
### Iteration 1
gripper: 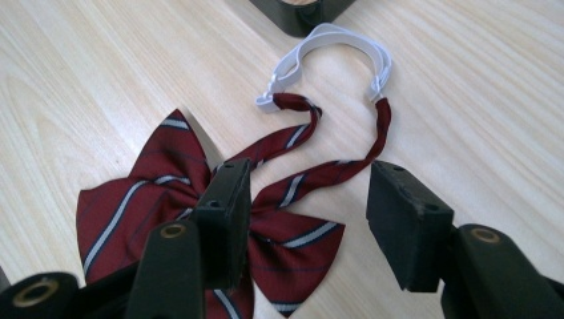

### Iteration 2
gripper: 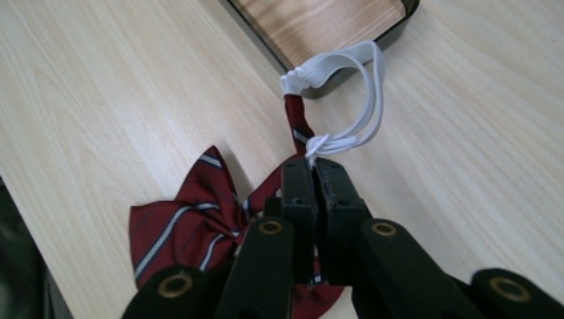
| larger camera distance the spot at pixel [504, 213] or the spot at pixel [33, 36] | The spot at pixel [33, 36] |
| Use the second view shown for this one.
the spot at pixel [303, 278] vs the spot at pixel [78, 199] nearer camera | The spot at pixel [303, 278] |
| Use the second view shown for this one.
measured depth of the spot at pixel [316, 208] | 7.8 cm |
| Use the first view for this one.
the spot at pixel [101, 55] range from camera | 19.7 cm |
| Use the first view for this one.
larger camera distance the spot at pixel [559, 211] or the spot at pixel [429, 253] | The spot at pixel [559, 211] |
